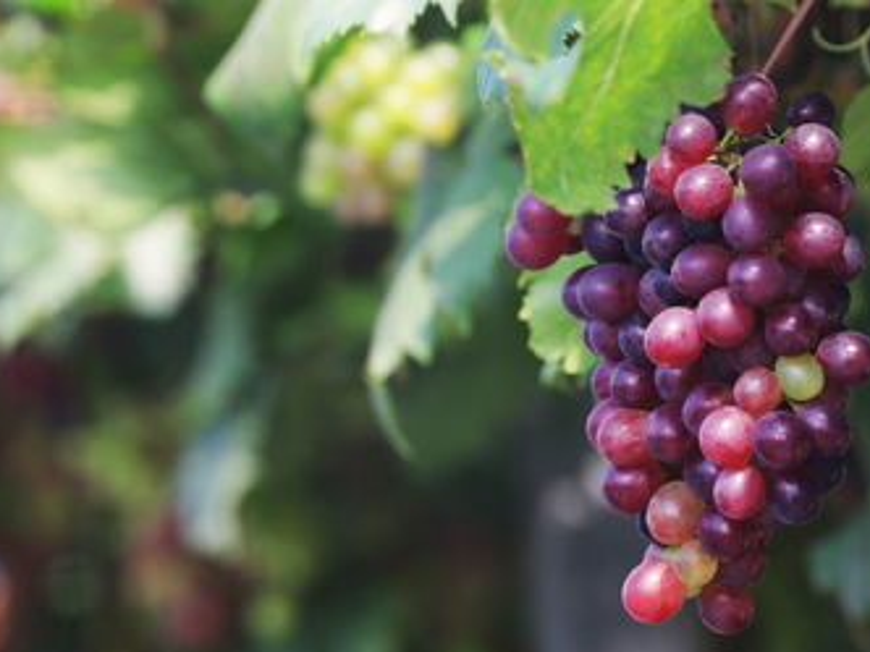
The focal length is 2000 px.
the grape bunch seen at (716, 341) depth (from camera) - 63.4 centimeters
